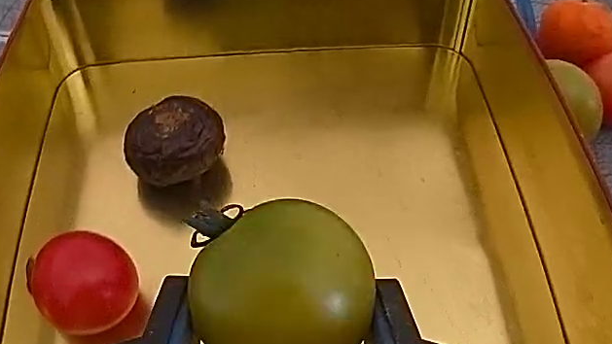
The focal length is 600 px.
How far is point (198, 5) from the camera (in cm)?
23.2
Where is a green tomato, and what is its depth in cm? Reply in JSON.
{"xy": [281, 288], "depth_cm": 10.0}
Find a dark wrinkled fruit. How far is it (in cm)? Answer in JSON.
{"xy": [176, 142], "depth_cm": 19.3}
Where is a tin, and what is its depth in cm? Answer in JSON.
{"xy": [608, 223], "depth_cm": 13.8}
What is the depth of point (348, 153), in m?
0.22
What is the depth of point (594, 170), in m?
0.15
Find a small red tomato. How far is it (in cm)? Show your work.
Pixel: (84, 283)
Opposite edges: (44, 243), (123, 322)
Apparent span = sqrt((123 - 44)**2 + (322 - 243)**2) = 112 px
Real span ~ 3.1 cm
Distance = focal length * real span / apparent span = 600 * 3.1 / 112 = 16.6 cm
